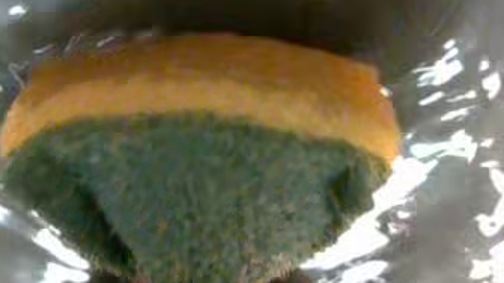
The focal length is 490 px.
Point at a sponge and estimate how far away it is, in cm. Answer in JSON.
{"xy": [197, 146], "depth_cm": 7.2}
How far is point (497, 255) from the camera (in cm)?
10.0
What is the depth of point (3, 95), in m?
0.084
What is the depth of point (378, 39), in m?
0.080
